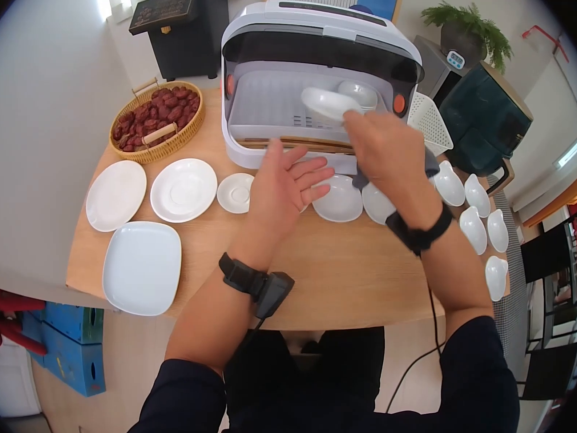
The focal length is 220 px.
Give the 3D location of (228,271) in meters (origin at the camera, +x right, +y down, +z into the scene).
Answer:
(-0.080, 0.074, 0.285)

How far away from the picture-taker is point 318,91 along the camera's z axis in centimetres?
31.6

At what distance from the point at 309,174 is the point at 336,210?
88 millimetres

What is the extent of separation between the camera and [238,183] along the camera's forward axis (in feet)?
1.351

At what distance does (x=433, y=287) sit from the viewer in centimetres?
27.9

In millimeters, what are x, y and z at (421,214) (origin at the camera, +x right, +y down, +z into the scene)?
(167, -3, 244)

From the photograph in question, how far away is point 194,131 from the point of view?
1.527 ft

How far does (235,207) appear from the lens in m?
0.396

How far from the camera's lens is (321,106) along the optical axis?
12.63 inches

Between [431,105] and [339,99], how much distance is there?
1.260 feet

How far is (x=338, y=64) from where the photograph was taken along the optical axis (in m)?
0.441

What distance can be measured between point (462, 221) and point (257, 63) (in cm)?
64.1

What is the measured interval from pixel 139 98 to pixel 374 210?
2.257 feet

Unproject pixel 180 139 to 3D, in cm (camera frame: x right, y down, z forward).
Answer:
(-24.1, -17.4, 43.8)

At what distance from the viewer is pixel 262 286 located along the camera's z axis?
0.962ft

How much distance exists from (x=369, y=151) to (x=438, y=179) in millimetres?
350

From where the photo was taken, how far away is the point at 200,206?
1.273 ft
